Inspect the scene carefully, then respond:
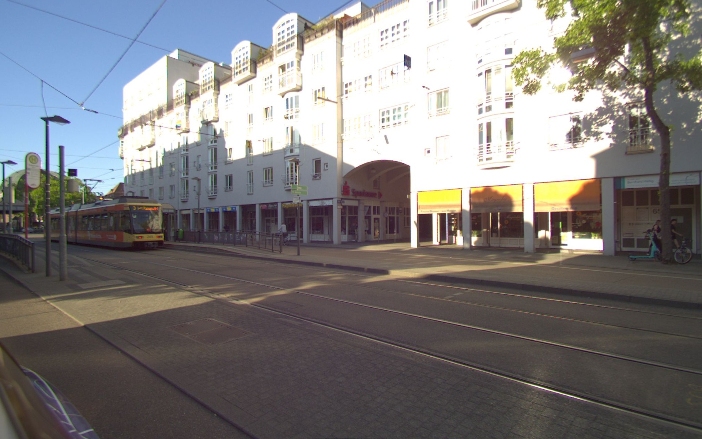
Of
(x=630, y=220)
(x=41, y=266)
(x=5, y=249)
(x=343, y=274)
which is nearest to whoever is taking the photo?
(x=343, y=274)

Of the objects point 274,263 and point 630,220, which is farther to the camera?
point 630,220

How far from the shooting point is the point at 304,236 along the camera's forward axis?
2964cm

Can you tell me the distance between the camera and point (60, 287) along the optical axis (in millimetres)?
8751

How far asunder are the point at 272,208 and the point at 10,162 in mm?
17835

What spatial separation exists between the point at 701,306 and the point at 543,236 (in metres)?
15.1

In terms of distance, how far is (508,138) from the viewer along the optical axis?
20.4 meters

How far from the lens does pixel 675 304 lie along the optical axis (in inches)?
263

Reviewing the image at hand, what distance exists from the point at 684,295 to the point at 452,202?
14417 mm

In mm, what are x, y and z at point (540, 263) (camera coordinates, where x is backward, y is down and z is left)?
(-14756, 1770, -7904)

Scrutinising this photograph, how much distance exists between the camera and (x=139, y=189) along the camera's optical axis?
175 ft

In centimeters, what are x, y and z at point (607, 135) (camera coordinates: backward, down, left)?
(-1638, -360, -1173)

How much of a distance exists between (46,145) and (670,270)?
2016 cm

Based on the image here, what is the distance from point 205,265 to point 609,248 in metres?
19.7

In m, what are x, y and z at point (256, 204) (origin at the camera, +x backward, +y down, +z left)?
(-34.03, -1.26, 8.29)

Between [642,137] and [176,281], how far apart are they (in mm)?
18968

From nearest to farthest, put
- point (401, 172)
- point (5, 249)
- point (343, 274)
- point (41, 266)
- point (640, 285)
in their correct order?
point (640, 285)
point (343, 274)
point (41, 266)
point (5, 249)
point (401, 172)

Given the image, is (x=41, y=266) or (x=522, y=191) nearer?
(x=41, y=266)

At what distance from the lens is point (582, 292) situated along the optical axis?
25.2 ft

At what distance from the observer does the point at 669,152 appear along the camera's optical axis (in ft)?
40.6

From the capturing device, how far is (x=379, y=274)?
37.1 feet

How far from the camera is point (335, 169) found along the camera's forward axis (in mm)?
27443

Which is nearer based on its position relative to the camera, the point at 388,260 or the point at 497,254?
the point at 388,260
